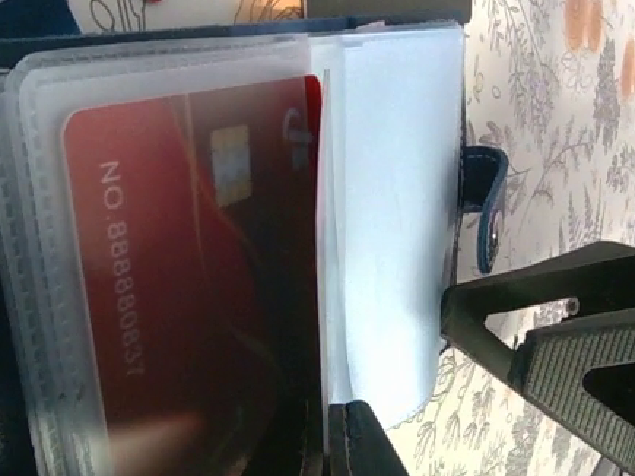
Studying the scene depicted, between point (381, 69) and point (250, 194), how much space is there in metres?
0.053

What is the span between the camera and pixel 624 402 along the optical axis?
166mm

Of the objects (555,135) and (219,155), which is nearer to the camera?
(219,155)

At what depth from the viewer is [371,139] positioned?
0.423ft

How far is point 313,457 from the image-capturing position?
0.078m

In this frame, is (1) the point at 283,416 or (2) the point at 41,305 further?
(1) the point at 283,416

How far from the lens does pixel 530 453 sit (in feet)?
1.087

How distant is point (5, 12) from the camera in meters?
0.074

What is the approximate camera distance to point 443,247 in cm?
17.3

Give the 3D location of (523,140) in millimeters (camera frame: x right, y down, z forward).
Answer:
(82, -39, 249)

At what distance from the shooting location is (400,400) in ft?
0.544

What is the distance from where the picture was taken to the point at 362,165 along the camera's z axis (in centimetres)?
12.8

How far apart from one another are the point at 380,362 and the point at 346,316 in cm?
2.2

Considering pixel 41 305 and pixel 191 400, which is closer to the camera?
pixel 41 305

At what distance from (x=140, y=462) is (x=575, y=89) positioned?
0.286m

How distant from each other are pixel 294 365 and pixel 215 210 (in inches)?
1.31

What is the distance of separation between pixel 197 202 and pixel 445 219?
0.342 feet

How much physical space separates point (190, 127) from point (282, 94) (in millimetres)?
19

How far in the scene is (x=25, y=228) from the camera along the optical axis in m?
0.061

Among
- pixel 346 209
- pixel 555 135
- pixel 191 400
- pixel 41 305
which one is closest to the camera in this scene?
pixel 41 305

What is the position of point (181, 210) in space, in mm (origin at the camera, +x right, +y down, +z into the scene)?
(-16, -3, 77)

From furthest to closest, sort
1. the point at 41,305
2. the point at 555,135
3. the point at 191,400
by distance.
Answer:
the point at 555,135 → the point at 191,400 → the point at 41,305

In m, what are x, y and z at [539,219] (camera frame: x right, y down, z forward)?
(0.100, -0.008, 0.284)
